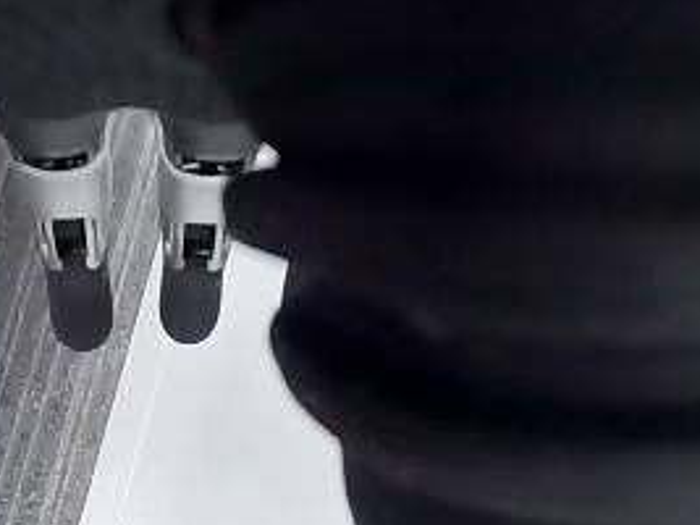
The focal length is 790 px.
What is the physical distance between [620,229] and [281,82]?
25mm

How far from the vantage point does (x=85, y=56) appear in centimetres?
7.6

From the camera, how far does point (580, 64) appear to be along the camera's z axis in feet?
0.18

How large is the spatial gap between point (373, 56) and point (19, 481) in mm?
557

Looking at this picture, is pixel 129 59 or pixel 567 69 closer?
pixel 567 69

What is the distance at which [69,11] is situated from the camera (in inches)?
2.74

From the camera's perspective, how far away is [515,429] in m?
0.07

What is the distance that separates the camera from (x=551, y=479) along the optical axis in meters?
0.06

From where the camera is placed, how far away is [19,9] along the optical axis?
6.9 centimetres

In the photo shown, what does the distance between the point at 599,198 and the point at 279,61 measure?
0.02 metres

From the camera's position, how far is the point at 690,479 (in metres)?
0.06

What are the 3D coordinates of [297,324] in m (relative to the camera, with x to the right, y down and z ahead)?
(-0.005, 0.006, 0.074)

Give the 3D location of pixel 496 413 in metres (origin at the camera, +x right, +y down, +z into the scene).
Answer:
(0.011, 0.012, 0.065)

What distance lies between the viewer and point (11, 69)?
0.08 metres

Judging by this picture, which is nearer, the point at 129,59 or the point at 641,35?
the point at 641,35

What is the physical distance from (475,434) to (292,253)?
2.1 centimetres

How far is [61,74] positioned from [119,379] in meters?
0.54

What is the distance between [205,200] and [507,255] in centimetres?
10.1

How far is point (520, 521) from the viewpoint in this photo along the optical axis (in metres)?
0.07

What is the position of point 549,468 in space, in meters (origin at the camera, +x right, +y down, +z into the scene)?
(0.015, 0.016, 0.063)
